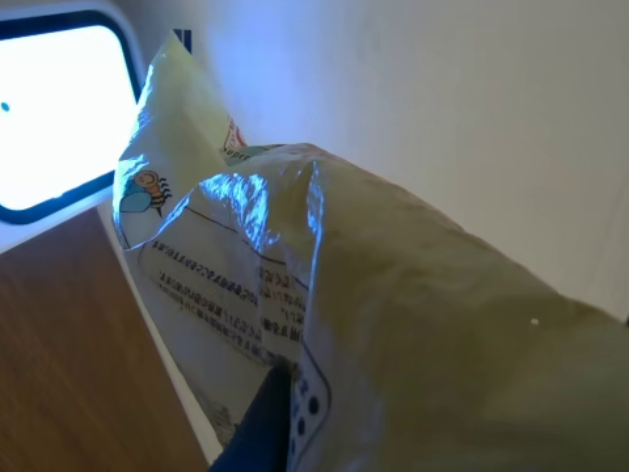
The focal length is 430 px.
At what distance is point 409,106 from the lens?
0.227m

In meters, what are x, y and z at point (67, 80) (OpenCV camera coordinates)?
(-0.104, -0.066, 0.175)

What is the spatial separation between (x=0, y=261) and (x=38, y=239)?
28mm

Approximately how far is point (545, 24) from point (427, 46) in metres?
0.052

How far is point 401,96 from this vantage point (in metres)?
0.224

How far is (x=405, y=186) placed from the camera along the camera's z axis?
25.3 centimetres

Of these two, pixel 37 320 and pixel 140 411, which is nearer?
pixel 37 320

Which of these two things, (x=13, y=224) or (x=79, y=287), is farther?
(x=79, y=287)

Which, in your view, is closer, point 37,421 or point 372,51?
point 372,51

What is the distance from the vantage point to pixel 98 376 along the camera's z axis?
32.2 cm

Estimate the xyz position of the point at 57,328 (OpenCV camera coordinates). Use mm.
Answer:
(-172, 62, 278)

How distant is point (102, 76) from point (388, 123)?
14.4 centimetres

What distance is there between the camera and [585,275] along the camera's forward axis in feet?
0.865

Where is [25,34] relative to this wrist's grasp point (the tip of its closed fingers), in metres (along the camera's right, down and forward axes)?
(-0.107, -0.111, 0.063)

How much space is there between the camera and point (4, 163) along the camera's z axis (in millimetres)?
160

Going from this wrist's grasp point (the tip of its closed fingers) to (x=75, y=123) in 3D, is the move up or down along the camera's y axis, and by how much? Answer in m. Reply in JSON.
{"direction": "up", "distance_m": 0.084}

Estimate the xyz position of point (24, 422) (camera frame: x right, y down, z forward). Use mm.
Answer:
(-179, 115, 256)

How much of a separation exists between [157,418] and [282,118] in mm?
325

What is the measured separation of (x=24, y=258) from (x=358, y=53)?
22.6 cm

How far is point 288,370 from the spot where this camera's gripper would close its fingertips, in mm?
6

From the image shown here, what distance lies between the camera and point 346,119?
0.237 meters

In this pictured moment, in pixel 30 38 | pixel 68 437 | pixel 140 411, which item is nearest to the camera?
pixel 30 38

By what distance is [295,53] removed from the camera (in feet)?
0.730

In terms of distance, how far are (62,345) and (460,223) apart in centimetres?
27.3

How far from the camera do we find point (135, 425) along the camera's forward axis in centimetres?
37.2

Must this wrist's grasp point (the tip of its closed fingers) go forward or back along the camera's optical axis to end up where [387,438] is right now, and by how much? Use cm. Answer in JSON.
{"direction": "back", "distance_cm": 2.5}

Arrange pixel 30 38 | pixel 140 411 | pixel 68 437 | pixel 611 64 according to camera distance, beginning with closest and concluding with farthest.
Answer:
pixel 30 38 → pixel 611 64 → pixel 68 437 → pixel 140 411
